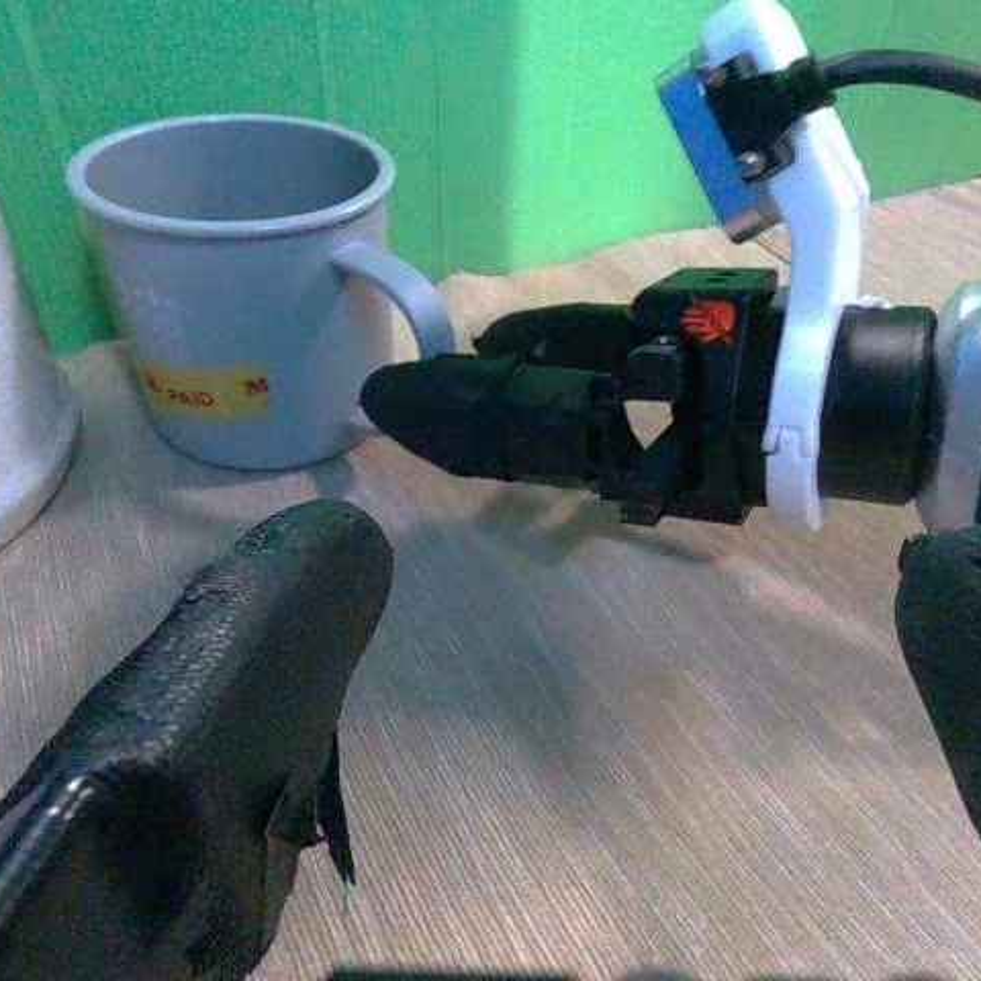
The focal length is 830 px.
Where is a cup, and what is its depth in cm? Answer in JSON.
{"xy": [250, 270], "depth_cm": 20.0}
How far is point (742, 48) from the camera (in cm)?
15.9
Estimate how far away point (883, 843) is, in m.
0.184
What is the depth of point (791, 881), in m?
0.176
